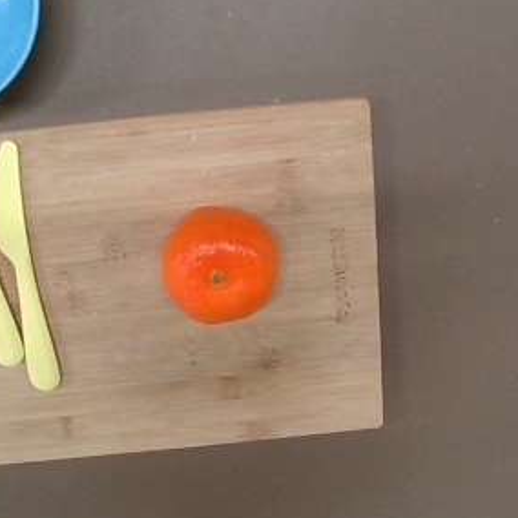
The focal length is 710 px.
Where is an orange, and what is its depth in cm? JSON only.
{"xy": [219, 256], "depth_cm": 42.4}
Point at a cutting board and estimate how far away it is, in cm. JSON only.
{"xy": [155, 382], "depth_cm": 50.8}
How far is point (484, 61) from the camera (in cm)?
46.5
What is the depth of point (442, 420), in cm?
53.9
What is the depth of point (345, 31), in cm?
45.7
